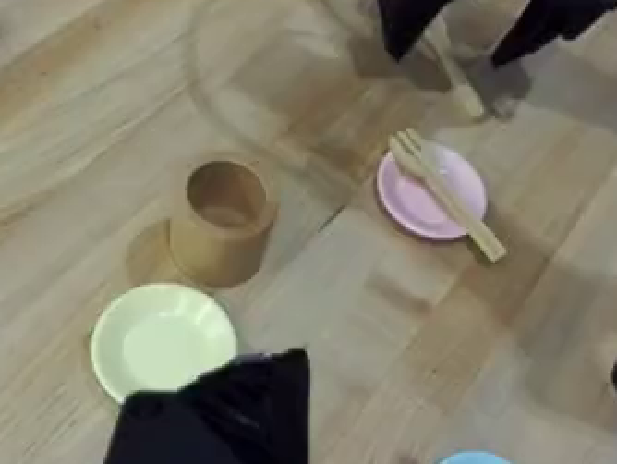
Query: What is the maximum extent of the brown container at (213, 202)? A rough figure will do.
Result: 8 cm.
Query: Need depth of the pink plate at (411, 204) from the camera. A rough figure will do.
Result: 46 cm.
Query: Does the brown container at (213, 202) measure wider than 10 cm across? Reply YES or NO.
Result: NO.
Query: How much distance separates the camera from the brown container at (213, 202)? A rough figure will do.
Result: 40 cm.
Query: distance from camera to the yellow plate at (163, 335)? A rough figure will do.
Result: 39 cm.
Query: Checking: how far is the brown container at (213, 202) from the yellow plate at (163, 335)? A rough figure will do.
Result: 9 cm.
